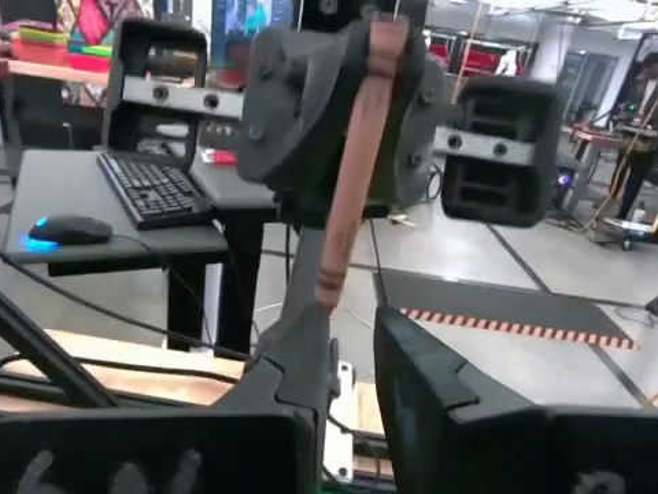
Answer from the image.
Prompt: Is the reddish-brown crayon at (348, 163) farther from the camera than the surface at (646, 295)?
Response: No

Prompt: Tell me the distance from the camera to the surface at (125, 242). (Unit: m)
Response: 0.72

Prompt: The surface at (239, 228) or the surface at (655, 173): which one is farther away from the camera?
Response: surface at (655, 173)

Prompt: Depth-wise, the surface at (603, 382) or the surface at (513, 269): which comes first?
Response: surface at (603, 382)

